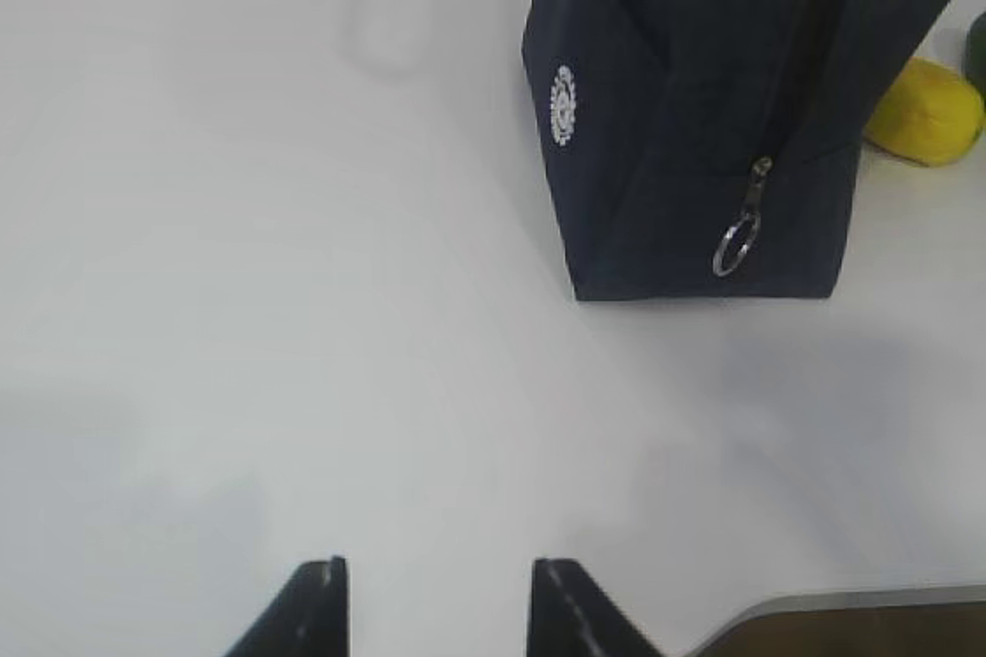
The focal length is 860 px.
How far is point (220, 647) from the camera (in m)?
0.316
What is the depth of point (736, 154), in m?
0.318
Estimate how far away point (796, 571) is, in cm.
31.6
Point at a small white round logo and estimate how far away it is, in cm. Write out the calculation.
Position in the image: (566, 80)
Edges: (560, 145), (566, 66)
Span in pixels = sqrt((566 - 560)**2 + (145 - 66)**2) = 79 px
Real span ~ 3.4 cm
Depth = focal length * real span / span in pixels = 860 * 3.4 / 79 = 37.0 cm
